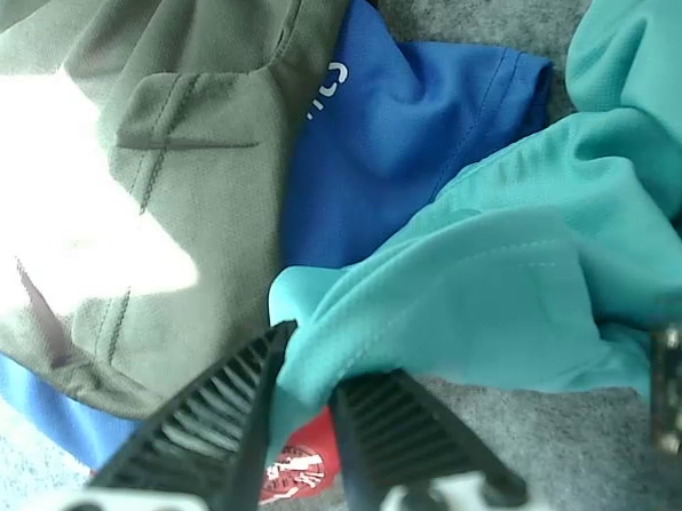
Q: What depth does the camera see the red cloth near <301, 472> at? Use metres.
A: 0.241m
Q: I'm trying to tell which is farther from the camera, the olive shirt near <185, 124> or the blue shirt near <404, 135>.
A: the blue shirt
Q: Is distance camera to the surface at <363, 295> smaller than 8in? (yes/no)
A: yes
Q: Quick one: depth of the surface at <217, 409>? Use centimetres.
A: 9.7cm
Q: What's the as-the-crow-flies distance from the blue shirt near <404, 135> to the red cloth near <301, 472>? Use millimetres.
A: 159mm
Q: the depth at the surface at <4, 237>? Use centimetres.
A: 21.2cm
